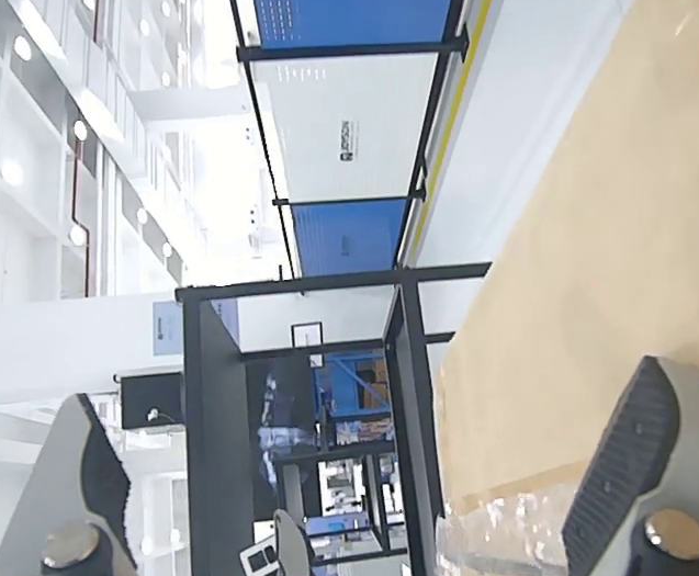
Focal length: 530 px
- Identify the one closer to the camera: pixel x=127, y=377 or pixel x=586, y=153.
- Pixel x=586, y=153.
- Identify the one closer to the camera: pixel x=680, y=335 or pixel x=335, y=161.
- Pixel x=680, y=335.
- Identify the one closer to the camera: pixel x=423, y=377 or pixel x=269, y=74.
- Pixel x=423, y=377.
